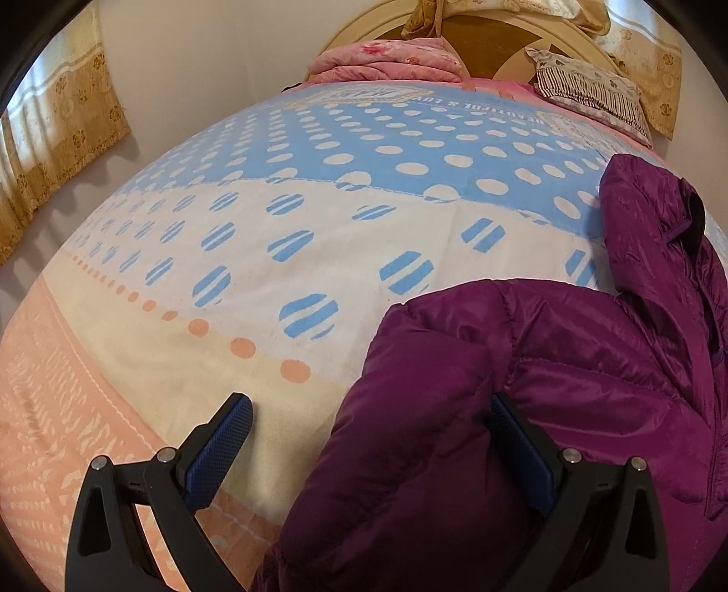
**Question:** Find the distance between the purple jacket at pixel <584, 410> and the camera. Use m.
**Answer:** 0.072 m

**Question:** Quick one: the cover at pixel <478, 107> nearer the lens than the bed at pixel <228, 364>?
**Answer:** no

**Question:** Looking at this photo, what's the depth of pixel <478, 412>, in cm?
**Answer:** 7.9 cm

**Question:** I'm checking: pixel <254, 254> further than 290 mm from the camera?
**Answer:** no

